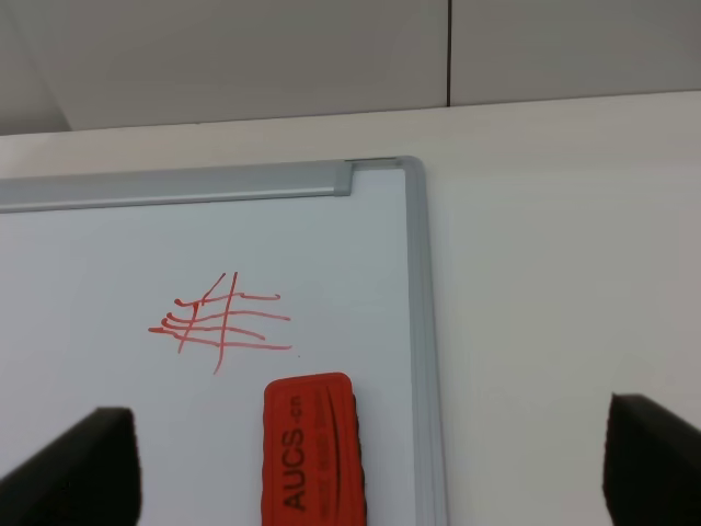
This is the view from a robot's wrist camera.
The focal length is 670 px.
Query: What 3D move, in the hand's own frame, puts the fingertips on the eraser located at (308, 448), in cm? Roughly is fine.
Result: left by 2 cm; down by 18 cm; forward by 22 cm
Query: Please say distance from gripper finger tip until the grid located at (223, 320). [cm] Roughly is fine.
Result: approximately 40 cm
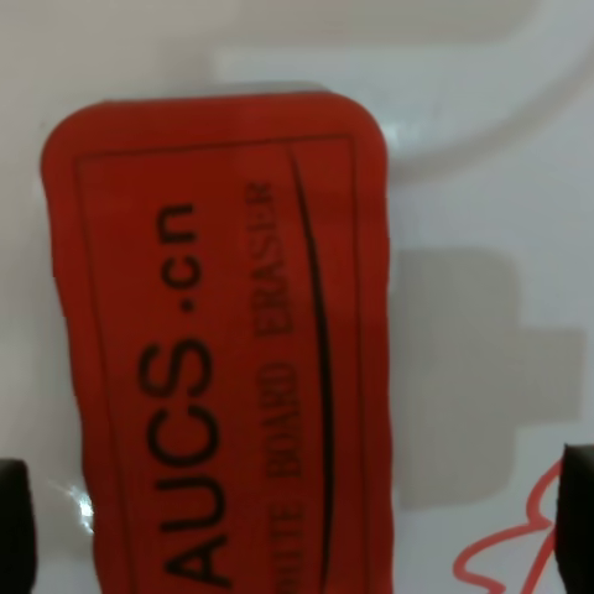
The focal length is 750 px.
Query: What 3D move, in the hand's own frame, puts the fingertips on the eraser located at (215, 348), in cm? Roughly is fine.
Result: left by 1 cm; up by 2 cm; forward by 1 cm
